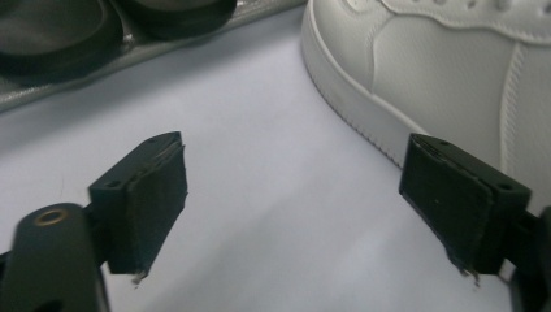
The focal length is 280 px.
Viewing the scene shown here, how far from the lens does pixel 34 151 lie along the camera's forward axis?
169 millimetres

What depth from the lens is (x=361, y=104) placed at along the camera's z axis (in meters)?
0.177

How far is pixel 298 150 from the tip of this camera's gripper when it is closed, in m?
0.075

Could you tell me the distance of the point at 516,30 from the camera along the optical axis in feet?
0.377

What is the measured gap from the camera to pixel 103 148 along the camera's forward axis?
0.173m

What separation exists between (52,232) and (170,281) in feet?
0.297

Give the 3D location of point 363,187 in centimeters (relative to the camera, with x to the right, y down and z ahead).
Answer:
(5.3, 1.9, 16.9)

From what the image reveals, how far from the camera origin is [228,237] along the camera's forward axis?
0.148 metres

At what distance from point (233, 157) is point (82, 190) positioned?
0.282ft

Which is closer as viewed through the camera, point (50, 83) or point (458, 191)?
point (458, 191)

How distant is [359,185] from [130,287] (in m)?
0.132

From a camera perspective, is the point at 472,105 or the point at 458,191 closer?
the point at 458,191

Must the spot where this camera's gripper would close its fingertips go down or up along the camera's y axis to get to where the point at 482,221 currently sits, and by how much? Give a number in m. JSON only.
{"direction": "down", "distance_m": 0.020}

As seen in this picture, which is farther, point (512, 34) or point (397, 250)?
point (397, 250)

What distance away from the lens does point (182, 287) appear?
0.133 metres

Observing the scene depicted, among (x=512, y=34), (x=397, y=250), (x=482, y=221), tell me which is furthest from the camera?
(x=397, y=250)

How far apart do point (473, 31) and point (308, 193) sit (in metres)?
0.112

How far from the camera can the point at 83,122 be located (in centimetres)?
18.4

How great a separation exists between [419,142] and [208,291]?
0.112 m

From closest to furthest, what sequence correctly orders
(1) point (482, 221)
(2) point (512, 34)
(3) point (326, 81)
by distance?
1. (1) point (482, 221)
2. (2) point (512, 34)
3. (3) point (326, 81)

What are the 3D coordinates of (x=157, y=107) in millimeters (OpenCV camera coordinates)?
(-81, -34, 195)

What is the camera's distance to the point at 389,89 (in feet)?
0.524

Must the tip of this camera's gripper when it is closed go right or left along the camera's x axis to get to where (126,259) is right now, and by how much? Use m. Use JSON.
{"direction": "left", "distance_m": 0.039}

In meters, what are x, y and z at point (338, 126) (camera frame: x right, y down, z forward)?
(0.043, -0.020, 0.194)

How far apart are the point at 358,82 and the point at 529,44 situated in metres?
0.081

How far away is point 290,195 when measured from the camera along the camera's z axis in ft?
0.535

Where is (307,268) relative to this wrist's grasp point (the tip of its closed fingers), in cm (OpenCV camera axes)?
(1.1, 6.1, 3.4)
